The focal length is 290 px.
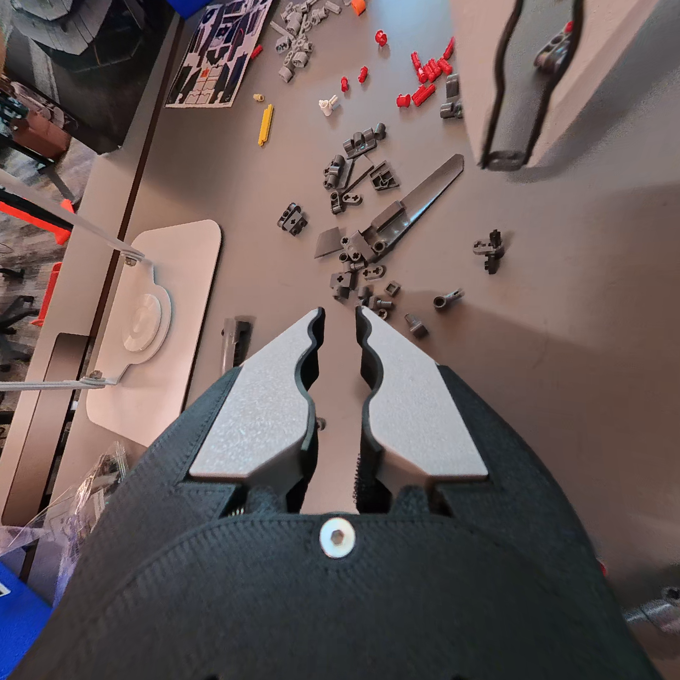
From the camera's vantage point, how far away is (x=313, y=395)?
199 millimetres

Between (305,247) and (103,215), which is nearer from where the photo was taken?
(305,247)

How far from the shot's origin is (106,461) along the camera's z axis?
27.5 centimetres

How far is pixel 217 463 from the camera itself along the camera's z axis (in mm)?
65

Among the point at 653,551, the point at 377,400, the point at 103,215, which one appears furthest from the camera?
the point at 103,215

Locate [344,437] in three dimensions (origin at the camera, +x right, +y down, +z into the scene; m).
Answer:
(0.003, 0.063, 0.183)

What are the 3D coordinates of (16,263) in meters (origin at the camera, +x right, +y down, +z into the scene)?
(-3.415, -0.806, 3.011)

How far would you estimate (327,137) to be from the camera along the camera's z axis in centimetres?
24.3

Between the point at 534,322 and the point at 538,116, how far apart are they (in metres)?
0.089

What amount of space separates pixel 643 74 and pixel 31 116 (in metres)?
4.559

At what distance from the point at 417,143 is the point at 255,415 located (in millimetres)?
216

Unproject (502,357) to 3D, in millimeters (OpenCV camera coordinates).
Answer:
(86, 9, 152)

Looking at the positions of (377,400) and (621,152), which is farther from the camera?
(621,152)

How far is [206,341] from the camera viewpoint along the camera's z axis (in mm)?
260

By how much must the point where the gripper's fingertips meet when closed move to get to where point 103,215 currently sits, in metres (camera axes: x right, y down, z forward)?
(-0.348, -0.167, 0.267)

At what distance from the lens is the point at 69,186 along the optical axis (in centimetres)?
277.0

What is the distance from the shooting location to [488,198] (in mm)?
171

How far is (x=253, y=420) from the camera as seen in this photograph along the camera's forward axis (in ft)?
0.247

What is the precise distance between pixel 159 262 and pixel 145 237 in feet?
0.177

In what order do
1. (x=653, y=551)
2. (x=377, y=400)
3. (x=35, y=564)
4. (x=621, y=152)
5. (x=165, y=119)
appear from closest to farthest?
(x=377, y=400) → (x=653, y=551) → (x=621, y=152) → (x=35, y=564) → (x=165, y=119)

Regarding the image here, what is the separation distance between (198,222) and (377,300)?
0.751ft

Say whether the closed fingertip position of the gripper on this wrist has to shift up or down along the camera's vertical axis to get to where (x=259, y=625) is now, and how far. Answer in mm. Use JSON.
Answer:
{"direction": "down", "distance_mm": 56}

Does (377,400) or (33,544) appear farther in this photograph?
(33,544)

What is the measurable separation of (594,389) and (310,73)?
0.341 meters

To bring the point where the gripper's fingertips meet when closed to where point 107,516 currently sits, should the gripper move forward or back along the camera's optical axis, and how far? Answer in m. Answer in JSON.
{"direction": "back", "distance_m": 0.096}

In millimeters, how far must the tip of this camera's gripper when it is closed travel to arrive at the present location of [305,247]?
101

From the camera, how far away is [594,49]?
93 mm
